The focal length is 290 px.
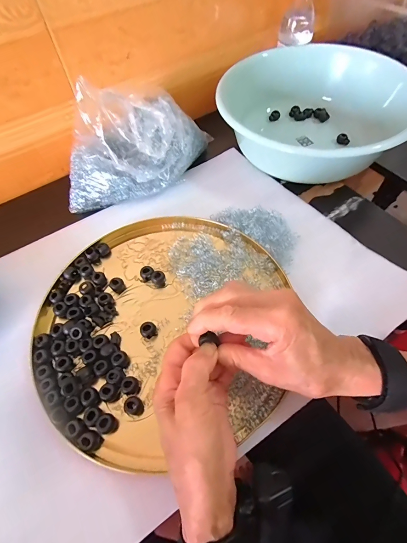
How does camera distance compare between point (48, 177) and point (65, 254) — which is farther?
point (48, 177)

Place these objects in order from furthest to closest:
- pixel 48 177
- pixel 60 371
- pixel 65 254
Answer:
pixel 48 177, pixel 65 254, pixel 60 371

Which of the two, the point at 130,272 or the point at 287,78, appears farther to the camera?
the point at 287,78

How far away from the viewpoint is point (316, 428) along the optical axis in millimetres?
410

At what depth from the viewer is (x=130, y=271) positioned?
37.9cm

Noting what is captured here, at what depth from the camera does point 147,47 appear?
17.08 inches

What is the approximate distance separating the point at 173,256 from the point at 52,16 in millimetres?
322

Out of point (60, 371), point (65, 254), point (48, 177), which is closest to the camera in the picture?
point (60, 371)

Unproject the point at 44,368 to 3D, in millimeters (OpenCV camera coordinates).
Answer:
(-166, 101, 304)

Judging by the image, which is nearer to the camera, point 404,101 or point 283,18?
point 404,101

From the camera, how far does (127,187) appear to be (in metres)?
0.43

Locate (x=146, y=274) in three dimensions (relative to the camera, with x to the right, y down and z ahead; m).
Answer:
(-0.071, 0.003, 0.367)

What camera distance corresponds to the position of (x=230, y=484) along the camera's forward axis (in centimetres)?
21.9

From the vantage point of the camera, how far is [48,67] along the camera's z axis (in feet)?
1.26

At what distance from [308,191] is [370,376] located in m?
0.32

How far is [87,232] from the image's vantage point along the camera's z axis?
433 mm

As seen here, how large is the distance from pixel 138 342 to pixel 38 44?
38.7cm

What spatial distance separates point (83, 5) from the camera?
1.182 ft

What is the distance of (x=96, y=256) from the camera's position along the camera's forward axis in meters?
0.38

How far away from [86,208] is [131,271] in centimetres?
14.3

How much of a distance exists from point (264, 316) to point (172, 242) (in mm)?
218

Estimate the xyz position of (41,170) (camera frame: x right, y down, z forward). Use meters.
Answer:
(-0.262, -0.163, 0.471)

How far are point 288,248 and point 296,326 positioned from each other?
7.42 inches
